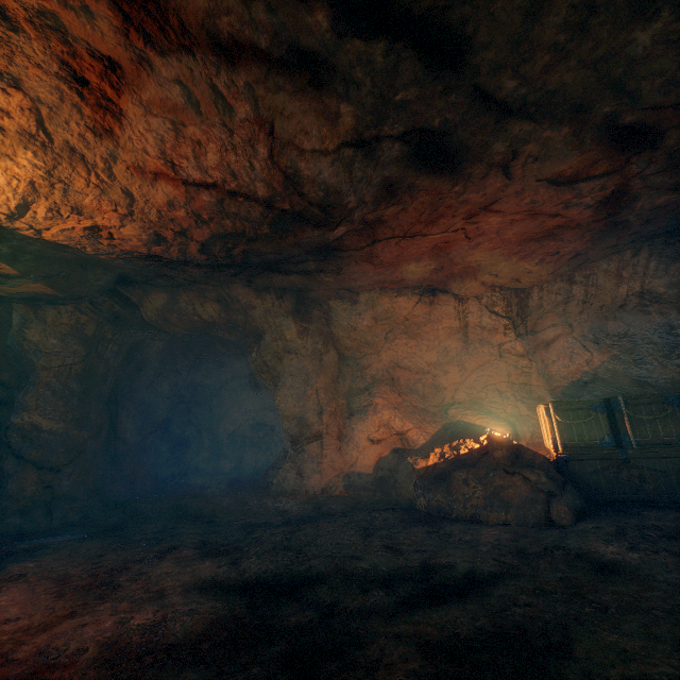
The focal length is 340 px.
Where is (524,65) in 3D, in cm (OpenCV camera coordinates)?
(184, -273, 338)

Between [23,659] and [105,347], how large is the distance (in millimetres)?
7690

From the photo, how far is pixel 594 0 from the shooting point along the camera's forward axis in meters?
2.87

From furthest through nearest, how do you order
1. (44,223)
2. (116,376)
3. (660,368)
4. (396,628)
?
(116,376)
(660,368)
(44,223)
(396,628)

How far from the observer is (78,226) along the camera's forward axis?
501 cm

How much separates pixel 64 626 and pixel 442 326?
361 inches

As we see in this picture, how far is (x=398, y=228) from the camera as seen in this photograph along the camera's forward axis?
5949 millimetres

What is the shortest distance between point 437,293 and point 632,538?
6.39 meters

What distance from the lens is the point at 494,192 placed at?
5172mm

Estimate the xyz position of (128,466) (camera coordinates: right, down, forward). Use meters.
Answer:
(-6.57, 3.94, 10.54)

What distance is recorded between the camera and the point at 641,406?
604cm

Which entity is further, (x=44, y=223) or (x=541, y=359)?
(x=541, y=359)

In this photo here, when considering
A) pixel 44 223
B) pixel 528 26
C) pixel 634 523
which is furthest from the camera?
pixel 44 223

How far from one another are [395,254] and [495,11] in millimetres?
4313

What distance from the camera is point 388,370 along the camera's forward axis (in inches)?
408

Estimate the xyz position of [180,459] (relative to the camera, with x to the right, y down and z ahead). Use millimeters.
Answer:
(-7554, 5647, 16062)

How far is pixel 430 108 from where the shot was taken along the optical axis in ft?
12.5

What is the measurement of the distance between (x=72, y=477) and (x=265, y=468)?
8.87 metres

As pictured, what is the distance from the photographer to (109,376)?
1000 cm

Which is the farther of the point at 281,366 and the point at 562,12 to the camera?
the point at 281,366

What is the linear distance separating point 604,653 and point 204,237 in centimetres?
628

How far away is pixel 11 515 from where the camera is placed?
7.04 metres

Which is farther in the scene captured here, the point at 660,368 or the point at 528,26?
the point at 660,368
